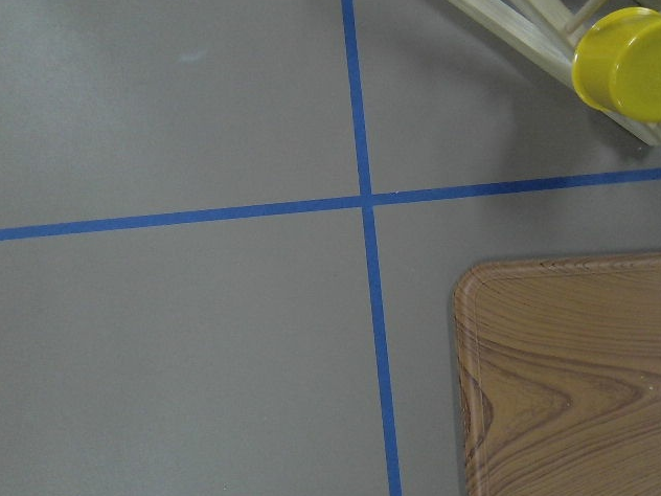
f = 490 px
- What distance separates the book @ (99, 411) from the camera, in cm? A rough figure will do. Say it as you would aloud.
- not in view
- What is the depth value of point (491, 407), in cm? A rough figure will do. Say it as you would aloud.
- thirty-nine centimetres
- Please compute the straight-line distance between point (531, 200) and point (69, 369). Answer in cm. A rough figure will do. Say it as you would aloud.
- forty-two centimetres
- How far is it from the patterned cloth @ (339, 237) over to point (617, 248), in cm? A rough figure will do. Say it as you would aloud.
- not in view
